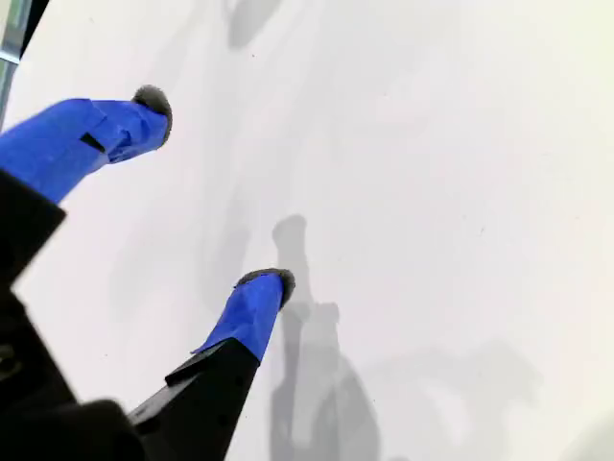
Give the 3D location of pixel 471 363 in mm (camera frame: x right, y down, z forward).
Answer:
(43, 36, 117)

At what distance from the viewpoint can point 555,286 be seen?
108 mm

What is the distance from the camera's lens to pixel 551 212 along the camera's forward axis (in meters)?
0.110

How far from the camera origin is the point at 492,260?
11.6 cm

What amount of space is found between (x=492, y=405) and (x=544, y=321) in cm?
2.6

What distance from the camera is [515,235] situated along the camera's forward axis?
0.114 m

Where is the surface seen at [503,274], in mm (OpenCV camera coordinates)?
(51, 12, 114)

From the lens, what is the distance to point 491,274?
11.6 cm

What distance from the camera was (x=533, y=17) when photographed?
11.9 centimetres

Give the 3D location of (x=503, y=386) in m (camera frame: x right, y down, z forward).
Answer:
(0.049, 0.040, 0.112)

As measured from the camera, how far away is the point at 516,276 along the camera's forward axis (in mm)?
113

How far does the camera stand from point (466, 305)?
4.67 inches

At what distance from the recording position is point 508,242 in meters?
0.115
